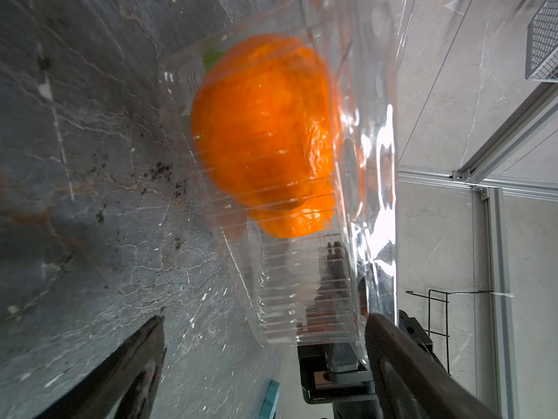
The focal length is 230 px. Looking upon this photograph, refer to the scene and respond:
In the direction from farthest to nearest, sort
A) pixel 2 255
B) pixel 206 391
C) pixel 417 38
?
1. pixel 417 38
2. pixel 206 391
3. pixel 2 255

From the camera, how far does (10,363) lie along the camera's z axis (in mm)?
75

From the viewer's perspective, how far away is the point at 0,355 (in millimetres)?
72

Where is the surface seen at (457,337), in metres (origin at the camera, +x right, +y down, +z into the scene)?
(0.424, 0.286, 0.595)

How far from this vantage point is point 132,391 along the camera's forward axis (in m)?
0.080

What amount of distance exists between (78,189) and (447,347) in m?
0.763

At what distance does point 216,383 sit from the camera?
0.237 meters

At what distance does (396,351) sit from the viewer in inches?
3.15

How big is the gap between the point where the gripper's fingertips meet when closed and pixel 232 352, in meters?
0.200

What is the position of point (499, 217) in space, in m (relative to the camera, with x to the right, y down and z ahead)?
(0.566, 0.017, 0.636)

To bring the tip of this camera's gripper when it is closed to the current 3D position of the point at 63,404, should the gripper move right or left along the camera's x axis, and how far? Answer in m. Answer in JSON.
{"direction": "left", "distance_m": 0.047}

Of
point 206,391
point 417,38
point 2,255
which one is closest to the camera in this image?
point 2,255

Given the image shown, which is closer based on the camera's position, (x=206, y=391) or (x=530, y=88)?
(x=206, y=391)

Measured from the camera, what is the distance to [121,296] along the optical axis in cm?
11.3

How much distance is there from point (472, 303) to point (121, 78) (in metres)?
0.793

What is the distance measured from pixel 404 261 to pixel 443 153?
0.945 feet

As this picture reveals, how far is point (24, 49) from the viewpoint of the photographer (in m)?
0.064

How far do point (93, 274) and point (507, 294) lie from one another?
2.587 feet

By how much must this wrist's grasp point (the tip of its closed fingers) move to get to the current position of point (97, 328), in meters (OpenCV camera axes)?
(-0.077, 0.003, 0.006)

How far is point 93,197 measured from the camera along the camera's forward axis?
92mm

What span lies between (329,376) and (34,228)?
0.187 metres

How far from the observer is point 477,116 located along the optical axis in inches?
20.17

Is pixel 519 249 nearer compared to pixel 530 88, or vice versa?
pixel 530 88

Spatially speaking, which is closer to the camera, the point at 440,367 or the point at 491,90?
the point at 440,367

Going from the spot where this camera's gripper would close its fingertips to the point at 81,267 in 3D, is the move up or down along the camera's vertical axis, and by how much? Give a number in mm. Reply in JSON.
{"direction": "up", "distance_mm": 25}

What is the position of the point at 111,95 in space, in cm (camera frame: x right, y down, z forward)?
(-6.9, -4.4, 9.1)

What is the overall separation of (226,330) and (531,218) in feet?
2.673
